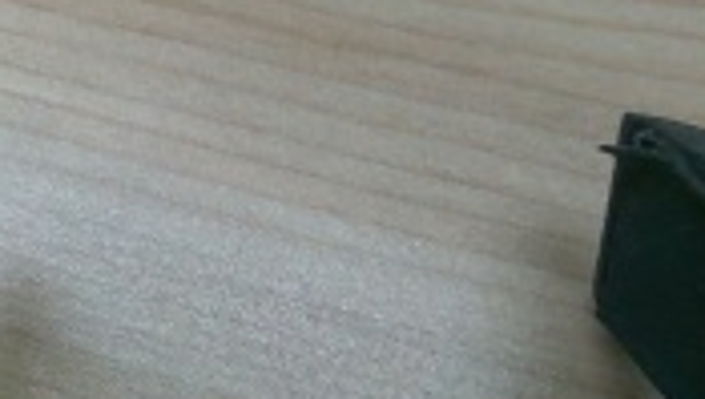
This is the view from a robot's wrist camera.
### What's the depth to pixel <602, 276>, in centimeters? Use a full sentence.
Relative to the camera, pixel <602, 276> sits at a depth of 11.1cm.

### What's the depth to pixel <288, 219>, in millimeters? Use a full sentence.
Pixel <288, 219> lies at roughly 115mm from the camera.

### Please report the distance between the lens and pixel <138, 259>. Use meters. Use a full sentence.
Seen from the camera, pixel <138, 259> lies at a depth of 0.111m.

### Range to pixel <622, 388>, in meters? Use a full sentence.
The depth of pixel <622, 388> is 0.111m.

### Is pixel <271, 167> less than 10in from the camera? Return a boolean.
True

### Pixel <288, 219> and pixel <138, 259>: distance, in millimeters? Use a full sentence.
The actual distance between pixel <288, 219> and pixel <138, 259> is close to 20mm.

